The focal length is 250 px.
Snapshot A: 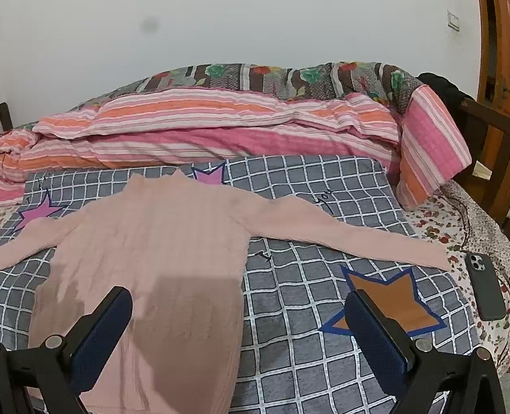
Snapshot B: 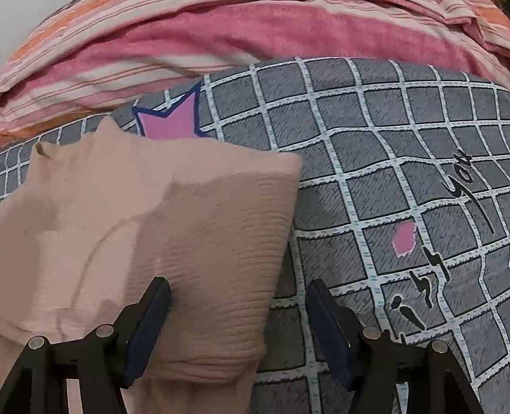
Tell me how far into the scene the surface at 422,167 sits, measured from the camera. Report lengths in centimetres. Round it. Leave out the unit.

15

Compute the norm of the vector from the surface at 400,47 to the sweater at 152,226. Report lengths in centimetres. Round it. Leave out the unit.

27

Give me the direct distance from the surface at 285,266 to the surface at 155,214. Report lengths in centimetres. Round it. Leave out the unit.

9

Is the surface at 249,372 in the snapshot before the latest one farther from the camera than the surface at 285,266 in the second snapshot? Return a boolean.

true

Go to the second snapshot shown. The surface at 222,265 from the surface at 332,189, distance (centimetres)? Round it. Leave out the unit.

9

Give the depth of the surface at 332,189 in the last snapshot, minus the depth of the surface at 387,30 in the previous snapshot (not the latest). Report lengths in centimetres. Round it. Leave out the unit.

-49

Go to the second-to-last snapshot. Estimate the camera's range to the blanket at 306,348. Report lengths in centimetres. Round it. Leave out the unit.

25

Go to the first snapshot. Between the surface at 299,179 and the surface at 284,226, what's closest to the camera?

surface at 284,226

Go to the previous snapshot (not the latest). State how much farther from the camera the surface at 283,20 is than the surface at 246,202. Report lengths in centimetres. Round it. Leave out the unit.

13

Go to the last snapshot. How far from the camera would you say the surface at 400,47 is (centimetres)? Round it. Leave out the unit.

18

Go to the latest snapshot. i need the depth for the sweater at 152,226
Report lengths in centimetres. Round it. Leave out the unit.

14

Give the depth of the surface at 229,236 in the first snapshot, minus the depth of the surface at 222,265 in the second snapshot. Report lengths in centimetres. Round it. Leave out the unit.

30

